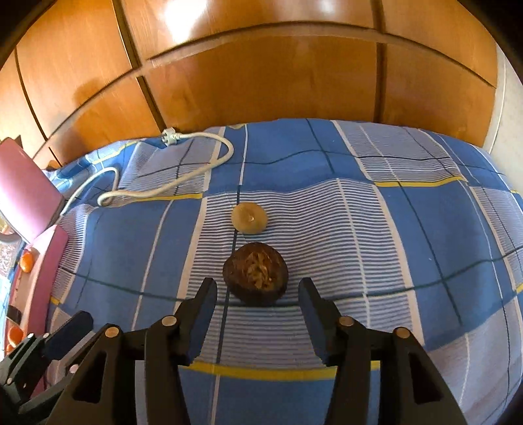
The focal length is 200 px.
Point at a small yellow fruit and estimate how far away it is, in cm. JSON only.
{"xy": [249, 217], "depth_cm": 14.9}
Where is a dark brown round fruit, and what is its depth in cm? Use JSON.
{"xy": [256, 278], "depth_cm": 11.7}
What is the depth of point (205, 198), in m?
0.193
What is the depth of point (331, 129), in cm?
23.6
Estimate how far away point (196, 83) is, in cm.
24.4
